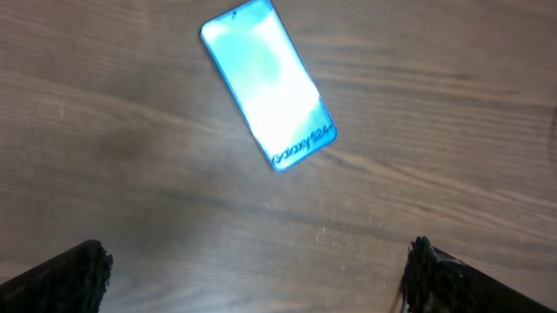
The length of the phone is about 15.4 centimeters.
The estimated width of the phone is 7.5 centimeters.
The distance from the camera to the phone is 29.7 centimeters.
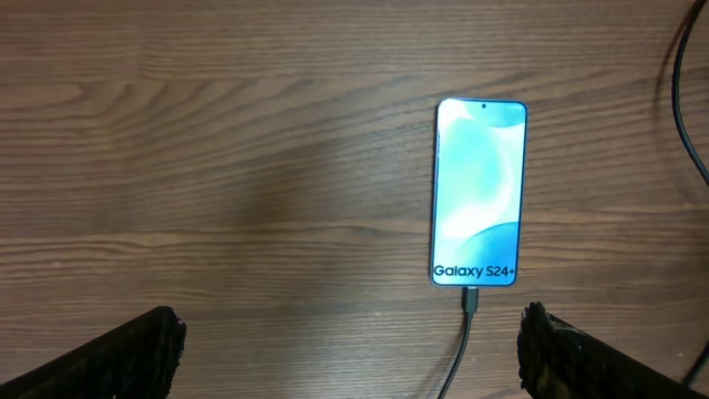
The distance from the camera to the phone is 29.7 centimeters.
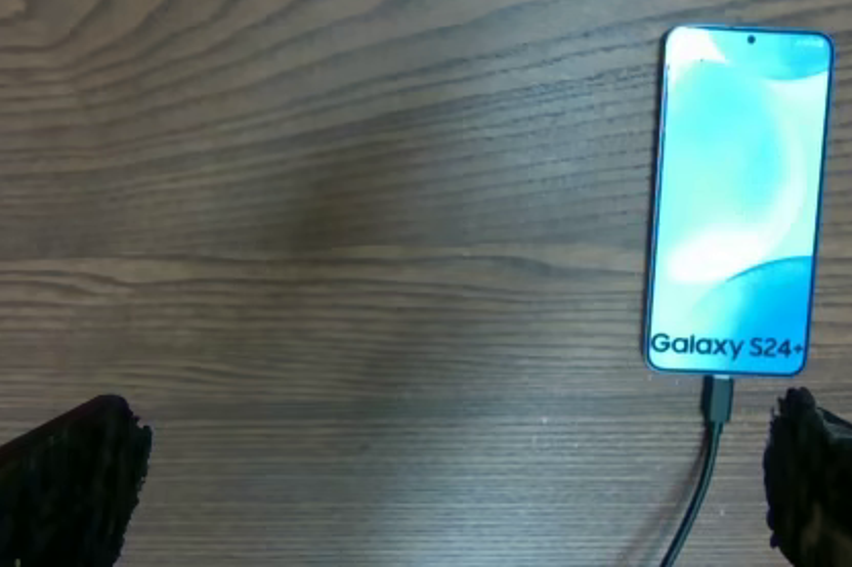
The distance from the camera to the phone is 29.5 centimeters.
